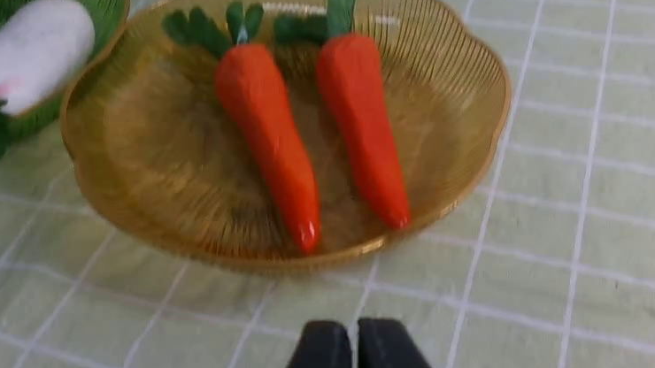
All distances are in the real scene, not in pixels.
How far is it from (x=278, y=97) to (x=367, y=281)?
12.3 centimetres

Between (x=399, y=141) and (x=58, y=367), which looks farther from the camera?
(x=399, y=141)

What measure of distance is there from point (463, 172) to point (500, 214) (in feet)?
0.110

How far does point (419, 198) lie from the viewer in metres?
0.434

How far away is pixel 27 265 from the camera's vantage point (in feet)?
1.396

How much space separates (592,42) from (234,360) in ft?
1.064

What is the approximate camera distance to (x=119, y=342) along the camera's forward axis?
1.273ft

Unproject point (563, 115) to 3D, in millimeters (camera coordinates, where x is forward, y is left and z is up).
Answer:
(487, -143, 42)

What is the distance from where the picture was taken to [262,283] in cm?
41.0

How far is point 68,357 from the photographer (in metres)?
0.384

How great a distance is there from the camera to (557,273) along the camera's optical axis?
401mm

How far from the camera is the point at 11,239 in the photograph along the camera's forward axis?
1.443 feet

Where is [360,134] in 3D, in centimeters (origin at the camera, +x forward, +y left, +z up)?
(44.0, -1.8, 2.8)

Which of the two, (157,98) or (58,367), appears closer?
(58,367)

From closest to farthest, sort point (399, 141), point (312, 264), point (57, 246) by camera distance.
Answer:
1. point (312, 264)
2. point (57, 246)
3. point (399, 141)

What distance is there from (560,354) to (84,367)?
22.2cm

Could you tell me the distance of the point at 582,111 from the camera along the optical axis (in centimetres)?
48.7

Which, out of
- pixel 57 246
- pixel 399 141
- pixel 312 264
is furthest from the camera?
pixel 399 141

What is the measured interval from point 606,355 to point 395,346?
29.5 centimetres

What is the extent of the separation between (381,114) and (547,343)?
0.506 feet

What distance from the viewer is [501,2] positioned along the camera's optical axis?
0.576 meters

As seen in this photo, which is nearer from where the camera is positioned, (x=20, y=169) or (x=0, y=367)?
(x=0, y=367)

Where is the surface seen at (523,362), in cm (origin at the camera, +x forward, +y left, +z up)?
(36.8, -8.9, -8.1)
